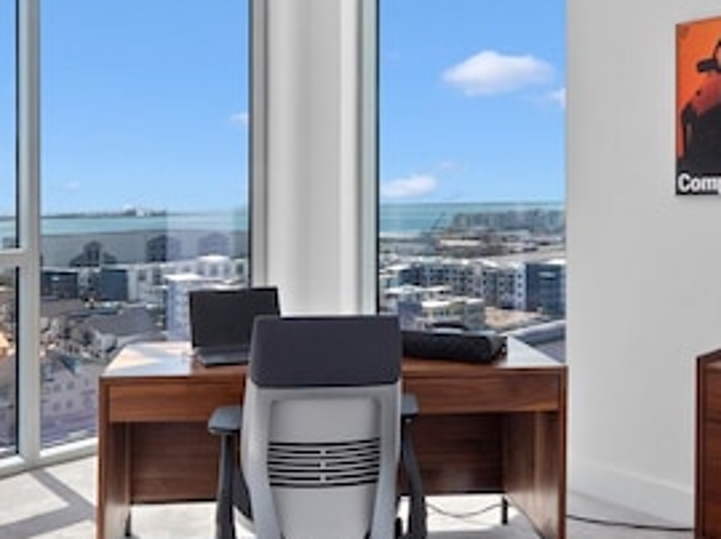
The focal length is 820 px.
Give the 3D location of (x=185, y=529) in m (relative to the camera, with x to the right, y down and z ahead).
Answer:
(-0.73, 1.06, 3.44)

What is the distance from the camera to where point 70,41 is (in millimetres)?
4175

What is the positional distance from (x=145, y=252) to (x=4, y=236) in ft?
2.96

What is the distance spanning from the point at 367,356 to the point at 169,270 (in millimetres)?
2867

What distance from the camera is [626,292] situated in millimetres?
3735

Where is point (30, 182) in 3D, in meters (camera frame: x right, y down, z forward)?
(-1.68, -0.44, 4.02)

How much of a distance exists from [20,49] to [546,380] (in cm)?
296

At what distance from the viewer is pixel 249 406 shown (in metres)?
2.29

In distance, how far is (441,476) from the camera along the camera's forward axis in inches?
138

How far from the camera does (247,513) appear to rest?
2.37 m

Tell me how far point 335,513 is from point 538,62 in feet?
8.96

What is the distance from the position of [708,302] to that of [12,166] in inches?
128

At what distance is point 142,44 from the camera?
179 inches

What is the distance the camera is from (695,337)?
3.53 m

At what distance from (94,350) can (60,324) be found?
289 millimetres

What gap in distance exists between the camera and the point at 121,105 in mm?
4467

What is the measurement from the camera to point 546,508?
10.3 feet

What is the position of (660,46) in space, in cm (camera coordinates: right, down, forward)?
(125, -95, 351)
